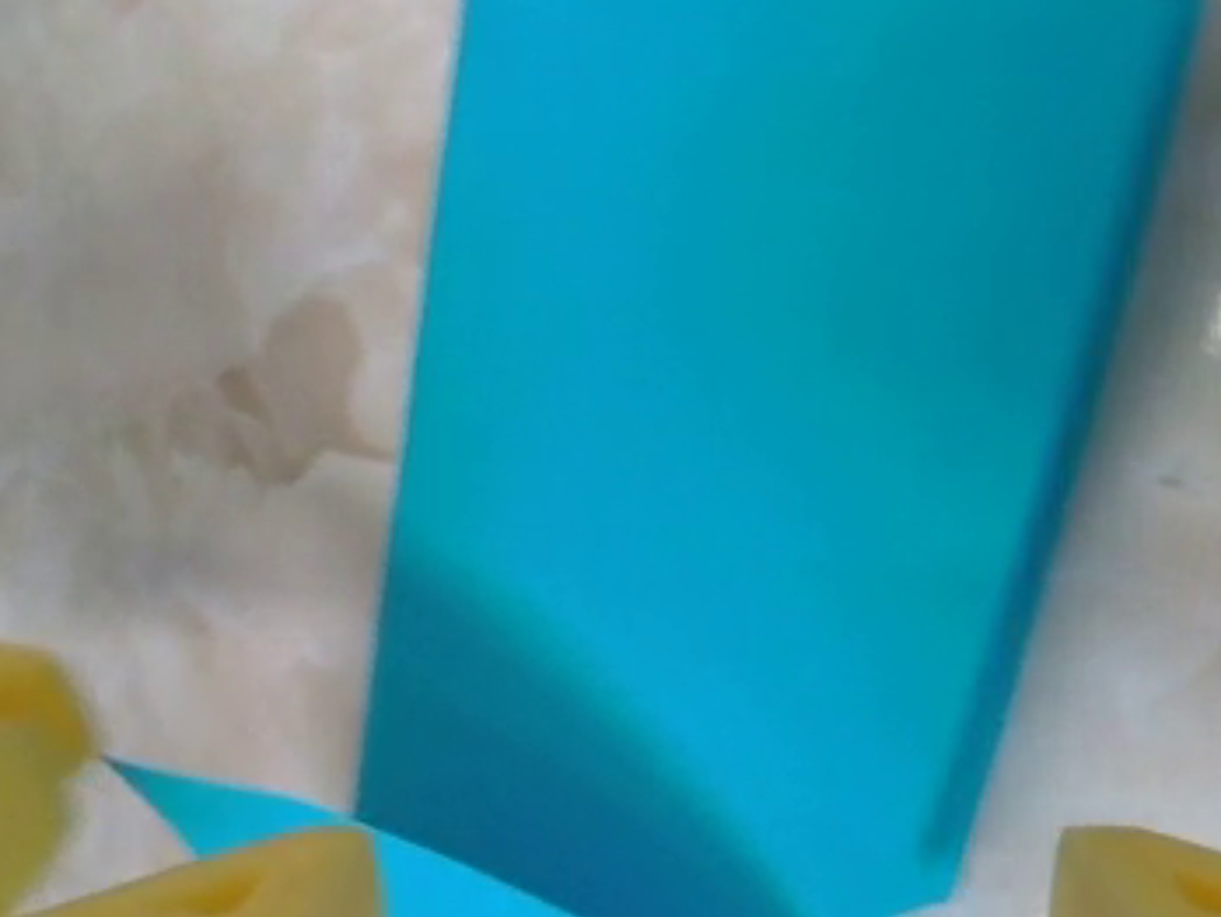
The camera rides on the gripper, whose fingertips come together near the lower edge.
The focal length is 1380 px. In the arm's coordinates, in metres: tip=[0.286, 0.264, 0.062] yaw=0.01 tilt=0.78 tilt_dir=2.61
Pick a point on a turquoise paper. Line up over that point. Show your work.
Turquoise paper: pixel (799, 180)
Where the gripper would land: (1068, 698)
Error right in the picture ~ -0.027 m
Error up in the picture ~ 0.050 m
Picture right, in the arm's axes = (cos(yaw), sin(yaw)) = (cos(0.01), sin(0.01)) = (1.000, 0.010)
Picture up, in the arm's axes = (-sin(yaw), cos(yaw)) = (-0.010, 1.000)
Move = error right * picture right + error up * picture up = -0.027 * (1.000, 0.010) + 0.050 * (-0.010, 1.000) = (-0.028, 0.050) m
Goal = tip + move = (0.286, 0.264) + (-0.028, 0.050) = (0.258, 0.314) m
Distance to move = sqrt((-0.028)**2 + 0.050**2) = 0.057 m
Already lined up (within 0.02 m)? 0.057 >= 0.02, so no
